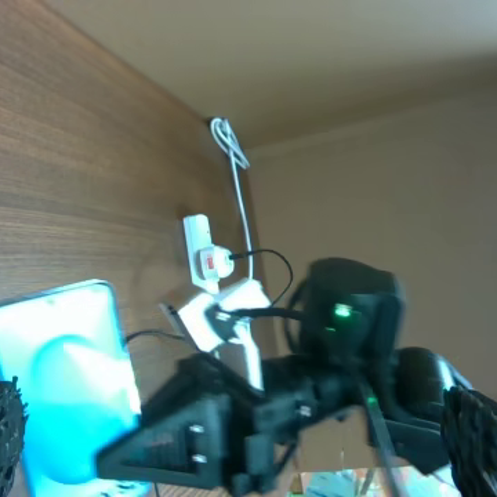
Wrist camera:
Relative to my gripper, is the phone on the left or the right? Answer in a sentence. In the photo, the phone is found to the left of the gripper.
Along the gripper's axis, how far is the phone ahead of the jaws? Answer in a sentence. The phone lies ahead of the gripper tips, along the gripper axis, by 14.2 centimeters.
